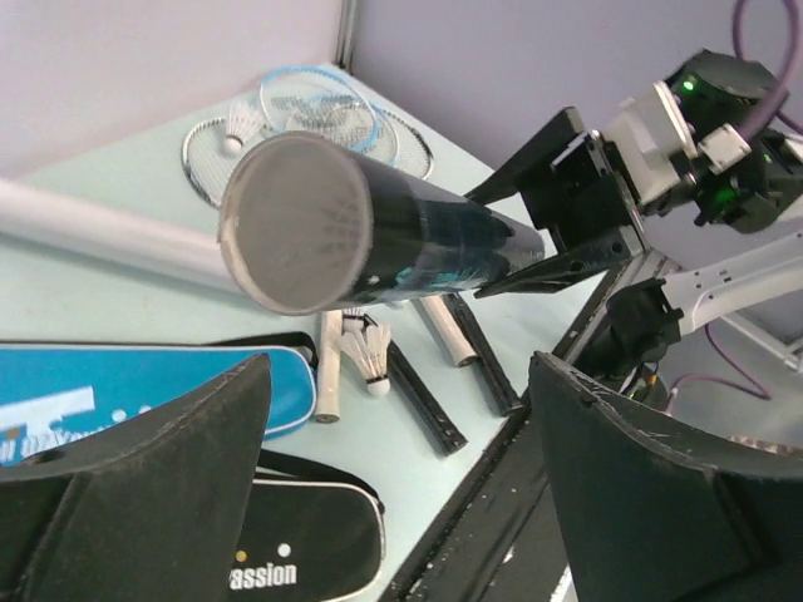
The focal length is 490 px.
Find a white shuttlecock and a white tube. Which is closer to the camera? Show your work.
White shuttlecock: pixel (244, 122), depth ≈ 77.1 cm
White tube: pixel (63, 222), depth ≈ 56.9 cm
Compare the depths: 56.9 < 77.1
Answer: white tube
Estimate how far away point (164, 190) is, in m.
0.702
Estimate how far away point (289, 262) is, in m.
0.184
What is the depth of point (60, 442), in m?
0.456
